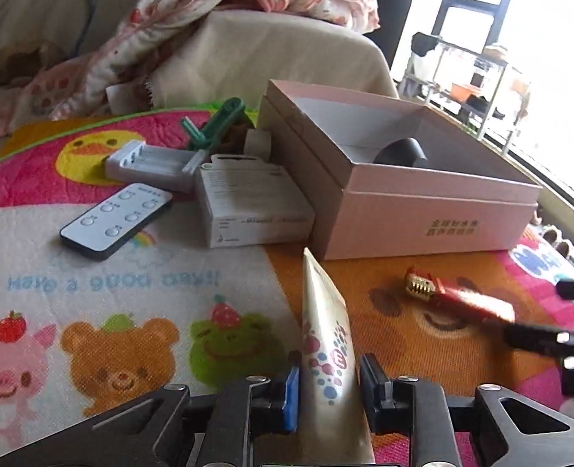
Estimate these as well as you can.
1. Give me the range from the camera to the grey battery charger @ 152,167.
279 mm, roughly.
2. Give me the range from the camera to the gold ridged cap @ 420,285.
216 mm, roughly.
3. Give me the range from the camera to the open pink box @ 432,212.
234 mm, roughly.
